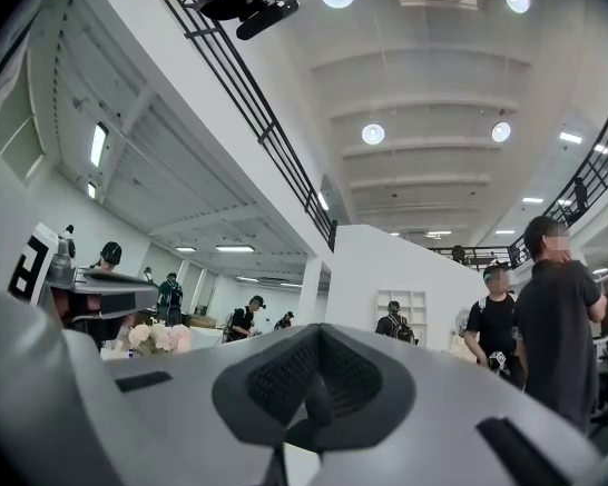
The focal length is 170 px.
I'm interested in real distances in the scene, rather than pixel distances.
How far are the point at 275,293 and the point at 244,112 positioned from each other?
679.1cm

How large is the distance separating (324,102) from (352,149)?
5.950 feet

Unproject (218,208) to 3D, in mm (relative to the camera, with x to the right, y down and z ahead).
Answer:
(-1598, -639, 2962)

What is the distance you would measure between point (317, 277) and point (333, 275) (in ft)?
3.131

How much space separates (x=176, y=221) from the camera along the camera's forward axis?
12.616 ft

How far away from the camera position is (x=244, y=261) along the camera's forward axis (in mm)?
5892

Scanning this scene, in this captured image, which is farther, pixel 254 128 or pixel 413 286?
pixel 413 286

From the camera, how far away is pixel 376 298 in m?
3.299

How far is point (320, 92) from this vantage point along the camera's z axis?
3733 millimetres

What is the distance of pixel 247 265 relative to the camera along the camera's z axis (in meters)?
6.148

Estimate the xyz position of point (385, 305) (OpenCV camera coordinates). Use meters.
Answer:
(1.698, 1.321, 3.156)

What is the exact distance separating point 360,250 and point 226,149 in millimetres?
3610

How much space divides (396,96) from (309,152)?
297.5 cm

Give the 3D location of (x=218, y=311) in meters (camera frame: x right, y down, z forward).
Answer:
(-4.030, 3.220, 7.211)

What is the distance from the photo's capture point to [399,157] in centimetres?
495.5

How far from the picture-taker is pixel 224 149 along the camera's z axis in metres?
1.441

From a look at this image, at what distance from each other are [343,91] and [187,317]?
31.630 ft

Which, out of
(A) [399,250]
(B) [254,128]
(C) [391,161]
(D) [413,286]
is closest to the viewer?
(B) [254,128]

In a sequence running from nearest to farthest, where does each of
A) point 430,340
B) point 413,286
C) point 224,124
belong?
point 224,124, point 430,340, point 413,286

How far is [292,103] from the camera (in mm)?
3068

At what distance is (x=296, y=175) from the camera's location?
310.3cm

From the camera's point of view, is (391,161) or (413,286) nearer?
(413,286)

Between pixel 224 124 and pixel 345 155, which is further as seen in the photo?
pixel 345 155
